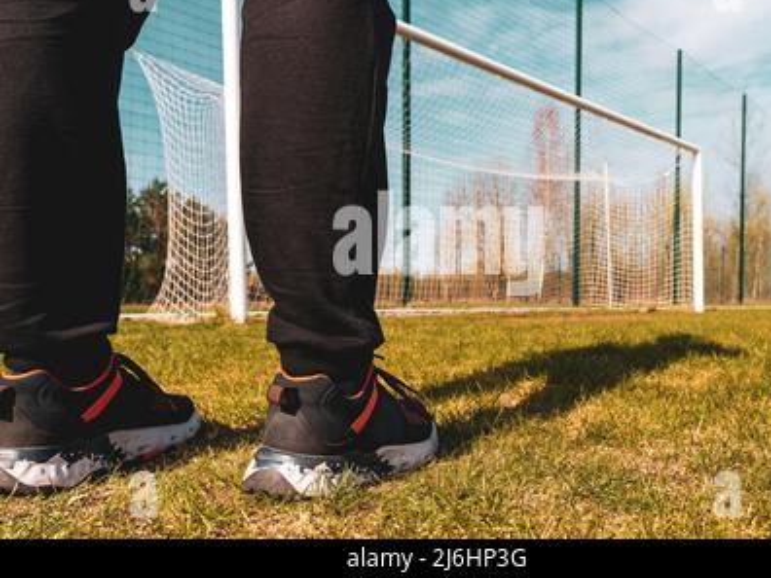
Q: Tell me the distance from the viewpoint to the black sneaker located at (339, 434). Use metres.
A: Roughly 1.439 m from the viewpoint.
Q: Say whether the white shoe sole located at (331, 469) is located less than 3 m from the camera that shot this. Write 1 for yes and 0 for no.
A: 1
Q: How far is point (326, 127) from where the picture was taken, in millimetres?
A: Its depth is about 1396 mm.
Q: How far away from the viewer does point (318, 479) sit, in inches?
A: 55.7 in or so.
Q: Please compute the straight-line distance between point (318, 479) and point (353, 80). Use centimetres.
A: Approximately 54.3 cm.
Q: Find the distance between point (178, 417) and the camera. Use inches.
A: Depth: 63.9 in.
